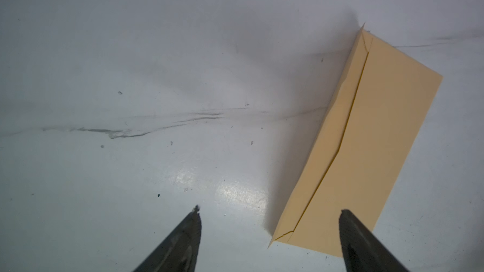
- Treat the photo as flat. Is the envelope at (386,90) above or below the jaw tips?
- above
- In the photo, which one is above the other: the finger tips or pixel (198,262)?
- the finger tips
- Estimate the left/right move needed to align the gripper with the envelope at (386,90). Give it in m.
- right by 0.134 m
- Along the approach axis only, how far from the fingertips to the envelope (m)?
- around 0.120 m
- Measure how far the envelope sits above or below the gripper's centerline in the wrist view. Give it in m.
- up by 0.022 m
